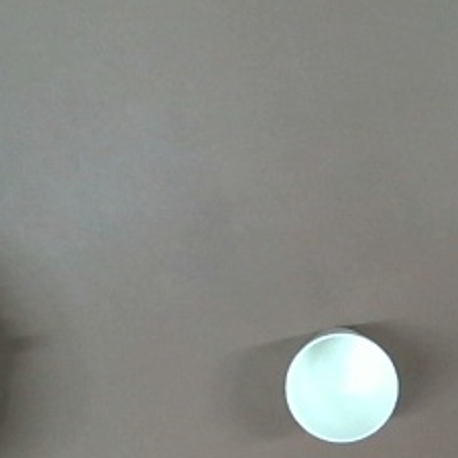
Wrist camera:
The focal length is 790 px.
Would taping a card over the right half of the image leave the cup mostly uncovered?

no

To put the cup dead centre, is aiming the camera a bit more to the left the correct fix?

no

